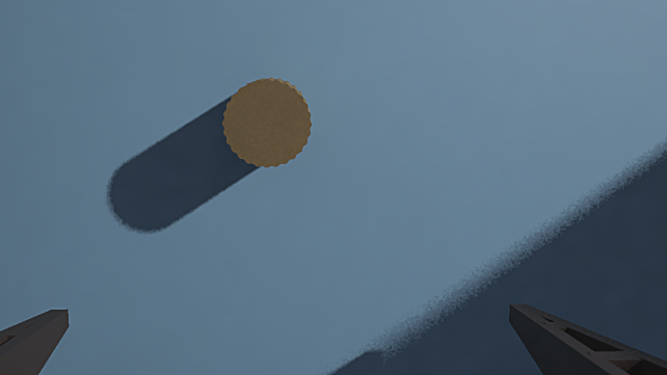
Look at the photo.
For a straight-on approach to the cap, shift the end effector 5 mm to the left and 48 mm up.
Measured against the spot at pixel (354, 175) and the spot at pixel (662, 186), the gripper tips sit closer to the spot at pixel (354, 175).
